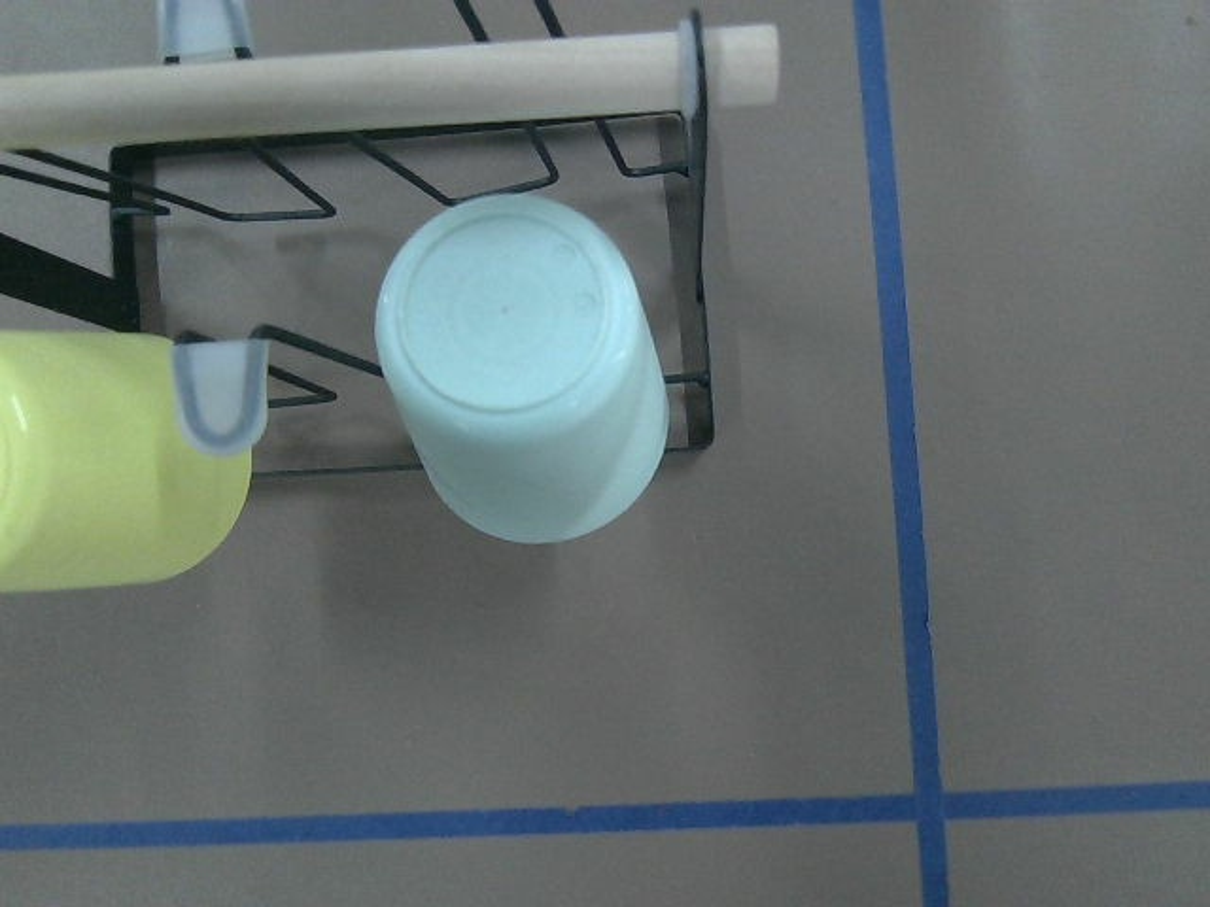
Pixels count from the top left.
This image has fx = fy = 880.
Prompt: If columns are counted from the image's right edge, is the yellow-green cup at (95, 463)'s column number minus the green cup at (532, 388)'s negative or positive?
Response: positive

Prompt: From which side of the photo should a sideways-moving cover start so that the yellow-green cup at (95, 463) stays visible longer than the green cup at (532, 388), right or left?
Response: right

